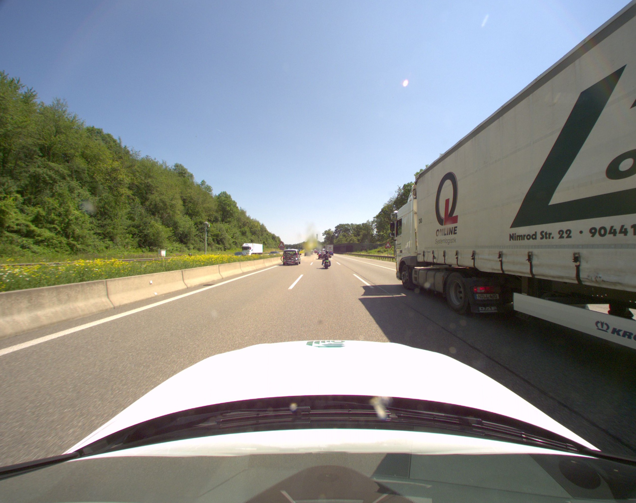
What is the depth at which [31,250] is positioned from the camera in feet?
89.3

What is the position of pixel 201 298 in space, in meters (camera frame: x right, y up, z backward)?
(-4.16, -1.64, -8.21)

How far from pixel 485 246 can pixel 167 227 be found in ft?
214

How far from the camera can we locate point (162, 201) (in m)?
52.4

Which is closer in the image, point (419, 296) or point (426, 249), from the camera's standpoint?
point (426, 249)

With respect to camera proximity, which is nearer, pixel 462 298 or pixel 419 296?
pixel 462 298

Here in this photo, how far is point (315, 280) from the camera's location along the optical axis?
12686mm

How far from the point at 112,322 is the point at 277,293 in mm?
4649

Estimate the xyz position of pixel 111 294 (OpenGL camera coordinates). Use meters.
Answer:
(-5.91, -1.23, -6.65)

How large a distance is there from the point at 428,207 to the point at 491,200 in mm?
2706

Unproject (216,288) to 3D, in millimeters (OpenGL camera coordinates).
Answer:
(-4531, -1632, -10154)

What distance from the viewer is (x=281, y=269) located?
20556 millimetres

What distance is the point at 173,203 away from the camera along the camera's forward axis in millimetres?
55804

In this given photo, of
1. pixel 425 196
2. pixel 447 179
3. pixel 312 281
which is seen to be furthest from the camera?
pixel 312 281

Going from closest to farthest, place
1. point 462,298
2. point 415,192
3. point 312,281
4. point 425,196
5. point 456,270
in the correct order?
point 462,298
point 456,270
point 425,196
point 415,192
point 312,281

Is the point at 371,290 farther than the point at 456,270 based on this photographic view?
Yes

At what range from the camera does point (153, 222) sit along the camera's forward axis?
45.4 metres

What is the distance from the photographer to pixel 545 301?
3477 millimetres

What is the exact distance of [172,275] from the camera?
9431mm

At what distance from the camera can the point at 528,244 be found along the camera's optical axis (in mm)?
3648

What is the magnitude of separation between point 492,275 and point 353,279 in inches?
308

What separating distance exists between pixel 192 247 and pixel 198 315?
6457 cm

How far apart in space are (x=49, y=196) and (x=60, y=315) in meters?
42.3
